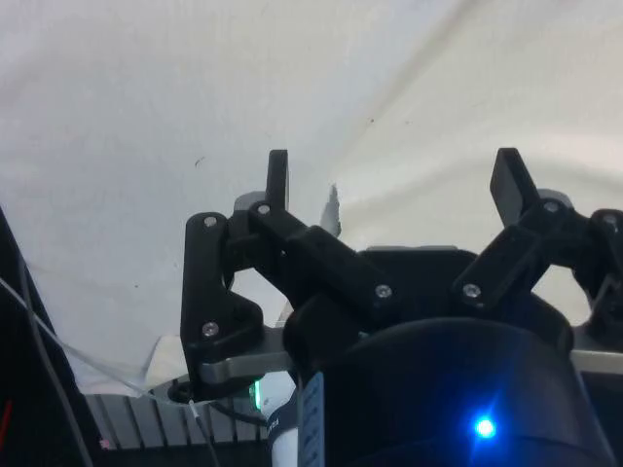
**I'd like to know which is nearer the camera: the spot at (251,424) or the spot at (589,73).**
the spot at (589,73)

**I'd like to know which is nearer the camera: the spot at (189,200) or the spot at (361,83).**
the spot at (361,83)

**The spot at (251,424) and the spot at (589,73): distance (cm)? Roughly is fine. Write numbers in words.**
seventy-five centimetres

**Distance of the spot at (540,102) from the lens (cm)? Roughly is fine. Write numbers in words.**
sixty-two centimetres

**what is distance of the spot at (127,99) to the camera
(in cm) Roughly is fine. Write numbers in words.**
fifty-nine centimetres

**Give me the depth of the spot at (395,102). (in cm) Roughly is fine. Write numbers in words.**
sixty-one centimetres

